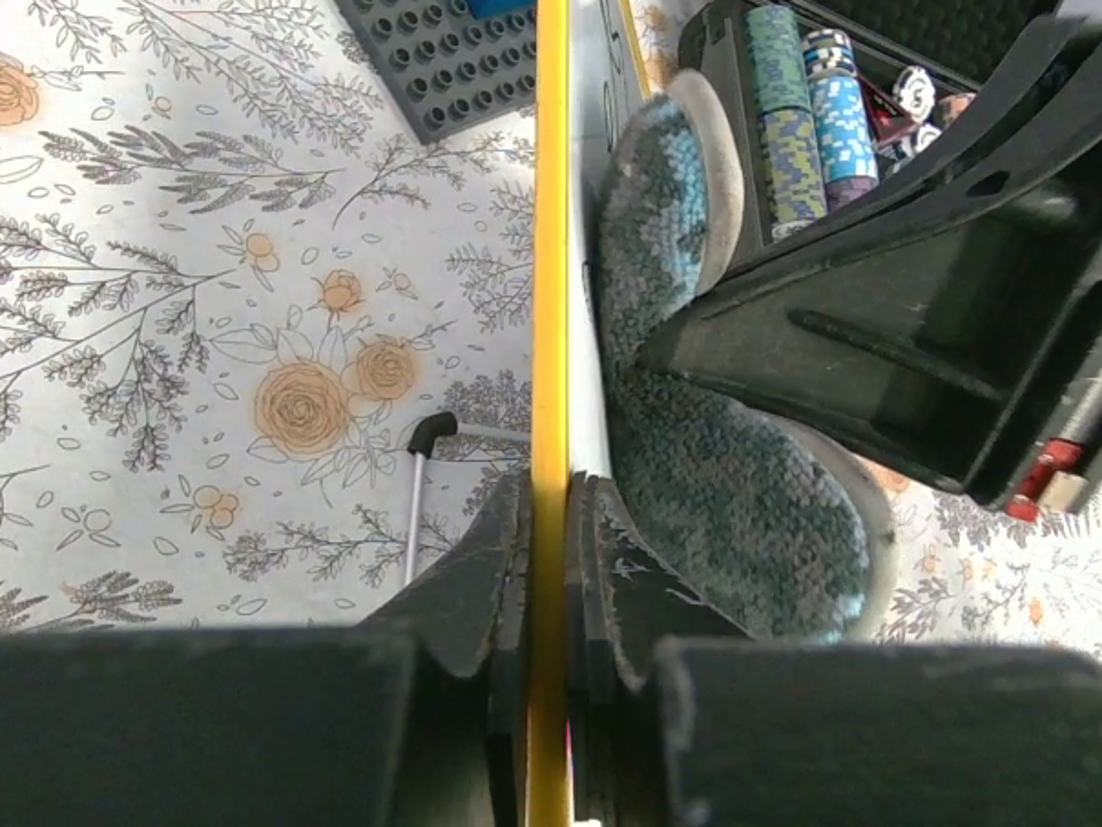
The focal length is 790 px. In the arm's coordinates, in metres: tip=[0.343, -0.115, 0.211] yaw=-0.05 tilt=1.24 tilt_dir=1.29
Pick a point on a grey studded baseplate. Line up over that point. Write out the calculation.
Grey studded baseplate: at (453, 61)
Going straight down, the gripper lands at: (289, 566)
Gap right in the picture ~ 0.050 m
Gap up in the picture ~ 0.252 m
Picture right, in the arm's axes = (cos(yaw), sin(yaw)) = (cos(-0.05), sin(-0.05)) = (0.999, -0.050)
Picture up, in the arm's axes = (-sin(yaw), cos(yaw)) = (0.050, 0.999)
Move = gap right * picture right + gap up * picture up = 0.050 * (0.999, -0.050) + 0.252 * (0.050, 0.999) = (0.063, 0.249) m
New position = tip + move = (0.343, -0.115) + (0.063, 0.249) = (0.406, 0.134) m
Length of the move = sqrt(0.063**2 + 0.249**2) = 0.257 m
Lined up before the move (within 0.02 m)? 0.257 >= 0.02, so no
